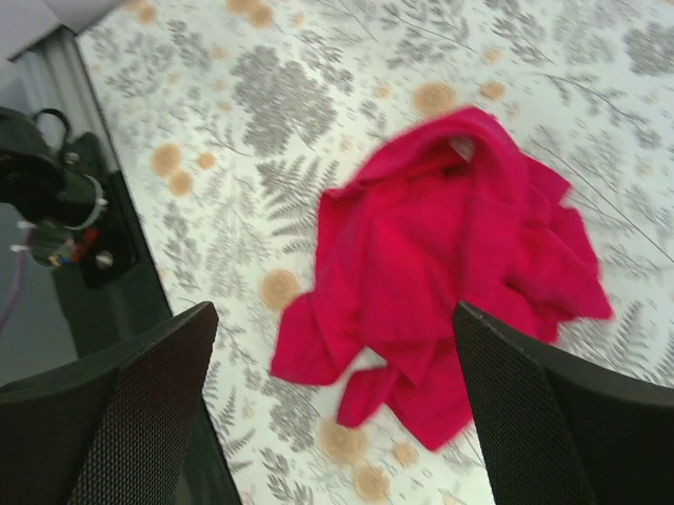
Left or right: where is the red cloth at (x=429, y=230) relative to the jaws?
Right
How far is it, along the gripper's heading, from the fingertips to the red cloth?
Approximately 127 mm
